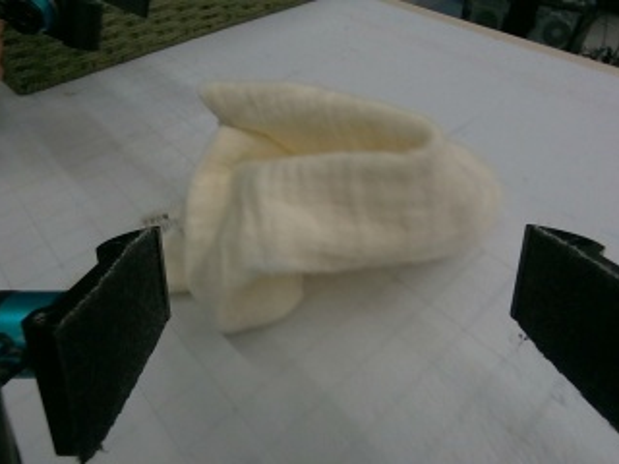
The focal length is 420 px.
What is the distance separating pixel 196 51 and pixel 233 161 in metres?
0.261

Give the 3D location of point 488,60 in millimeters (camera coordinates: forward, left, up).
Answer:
(381, -161, 154)

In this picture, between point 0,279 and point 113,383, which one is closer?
point 113,383

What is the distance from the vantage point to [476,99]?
33.0 centimetres

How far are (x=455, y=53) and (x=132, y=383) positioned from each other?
40.4 cm

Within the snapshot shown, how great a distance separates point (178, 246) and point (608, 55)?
2263 millimetres

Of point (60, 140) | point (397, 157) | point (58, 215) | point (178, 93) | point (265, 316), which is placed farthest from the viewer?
point (178, 93)

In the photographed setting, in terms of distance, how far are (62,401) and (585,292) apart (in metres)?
0.088

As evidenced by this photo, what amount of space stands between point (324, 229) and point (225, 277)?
38 millimetres

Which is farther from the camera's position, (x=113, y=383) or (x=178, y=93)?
(x=178, y=93)

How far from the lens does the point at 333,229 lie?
0.145 metres

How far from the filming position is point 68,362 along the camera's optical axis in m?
0.061

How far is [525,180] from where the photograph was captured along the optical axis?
261 mm

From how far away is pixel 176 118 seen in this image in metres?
0.305

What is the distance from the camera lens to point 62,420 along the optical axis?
0.062 meters

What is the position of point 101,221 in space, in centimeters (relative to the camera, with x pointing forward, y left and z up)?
(22.9, 11.5, 0.6)

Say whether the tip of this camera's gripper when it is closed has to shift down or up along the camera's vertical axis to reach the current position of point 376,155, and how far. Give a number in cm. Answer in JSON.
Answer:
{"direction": "up", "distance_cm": 3.2}

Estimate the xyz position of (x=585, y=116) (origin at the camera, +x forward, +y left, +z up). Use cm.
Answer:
(31.5, -20.3, 8.5)

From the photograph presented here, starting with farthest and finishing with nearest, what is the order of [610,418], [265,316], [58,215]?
[58,215], [265,316], [610,418]

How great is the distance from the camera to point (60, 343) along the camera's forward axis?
6.0 cm

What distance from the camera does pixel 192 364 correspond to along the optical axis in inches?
6.75

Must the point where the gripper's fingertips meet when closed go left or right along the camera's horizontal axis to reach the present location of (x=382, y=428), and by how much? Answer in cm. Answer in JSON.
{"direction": "right", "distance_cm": 2.2}

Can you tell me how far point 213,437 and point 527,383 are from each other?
0.406 feet

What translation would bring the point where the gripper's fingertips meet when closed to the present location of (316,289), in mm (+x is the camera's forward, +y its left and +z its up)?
(87, 2, -21)

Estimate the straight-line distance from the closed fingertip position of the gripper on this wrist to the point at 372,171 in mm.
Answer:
41

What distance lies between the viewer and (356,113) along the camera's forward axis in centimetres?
15.2

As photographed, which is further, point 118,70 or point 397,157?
point 118,70
